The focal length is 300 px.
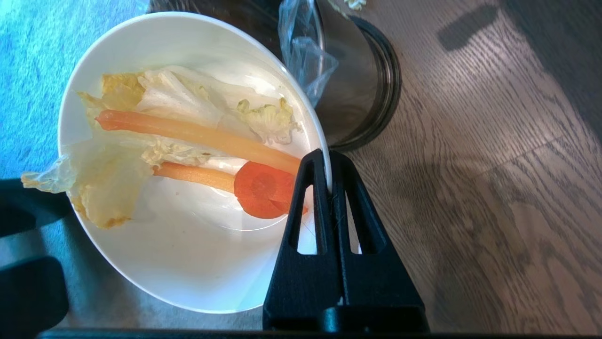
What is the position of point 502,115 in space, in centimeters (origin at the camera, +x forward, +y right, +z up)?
(42.8, 28.9, 7.9)

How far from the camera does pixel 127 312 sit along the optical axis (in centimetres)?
88.3

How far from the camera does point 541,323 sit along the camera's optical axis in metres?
0.446

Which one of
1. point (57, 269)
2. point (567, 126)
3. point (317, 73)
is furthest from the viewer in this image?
point (57, 269)

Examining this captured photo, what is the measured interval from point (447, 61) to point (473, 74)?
1.62 inches

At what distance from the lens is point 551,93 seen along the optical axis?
400 millimetres

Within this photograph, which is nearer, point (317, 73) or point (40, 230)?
point (317, 73)

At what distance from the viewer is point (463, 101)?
17.55 inches

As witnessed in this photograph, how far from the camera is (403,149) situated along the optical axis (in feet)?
1.617

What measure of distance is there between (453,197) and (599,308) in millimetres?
238

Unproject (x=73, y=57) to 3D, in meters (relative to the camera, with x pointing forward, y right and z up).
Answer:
(0.814, -0.620, 0.306)

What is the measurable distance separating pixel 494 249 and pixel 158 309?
0.812 meters

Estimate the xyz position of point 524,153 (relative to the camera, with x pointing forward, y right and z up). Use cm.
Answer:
(42.4, 31.8, 2.3)

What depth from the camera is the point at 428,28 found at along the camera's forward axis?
17.68 inches

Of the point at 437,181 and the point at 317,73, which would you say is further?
the point at 437,181

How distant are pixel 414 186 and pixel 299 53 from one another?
1.152 feet

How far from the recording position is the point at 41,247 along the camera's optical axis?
3.432ft

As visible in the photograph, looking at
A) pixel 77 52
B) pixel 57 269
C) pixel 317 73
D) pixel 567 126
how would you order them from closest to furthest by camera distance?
pixel 317 73
pixel 567 126
pixel 77 52
pixel 57 269

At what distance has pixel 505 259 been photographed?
1.488 feet

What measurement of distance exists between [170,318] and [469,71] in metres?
0.877

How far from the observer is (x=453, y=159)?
1.523 ft

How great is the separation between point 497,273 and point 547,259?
0.224 feet

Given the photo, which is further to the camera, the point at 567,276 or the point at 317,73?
the point at 567,276
